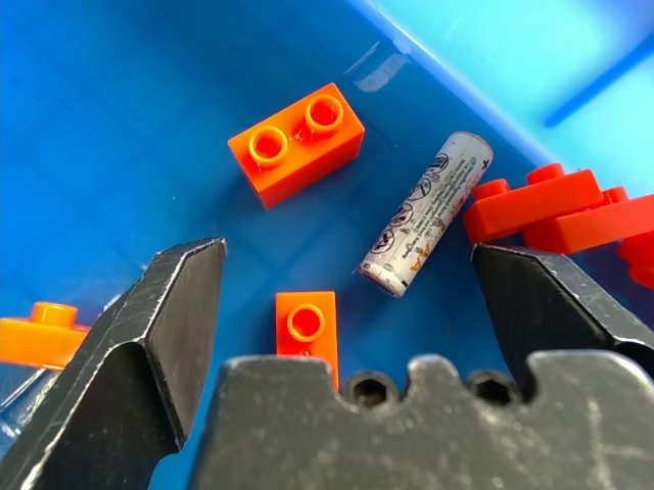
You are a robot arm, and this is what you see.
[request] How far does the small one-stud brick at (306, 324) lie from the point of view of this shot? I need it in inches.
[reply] about 3.9 in
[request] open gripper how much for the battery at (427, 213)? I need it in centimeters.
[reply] about 1.3 cm
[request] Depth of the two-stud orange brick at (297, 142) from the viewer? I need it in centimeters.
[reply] about 9.9 cm
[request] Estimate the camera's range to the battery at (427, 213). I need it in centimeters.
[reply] about 10.2 cm
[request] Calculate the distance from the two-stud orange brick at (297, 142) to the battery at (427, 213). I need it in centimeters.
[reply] about 3.7 cm
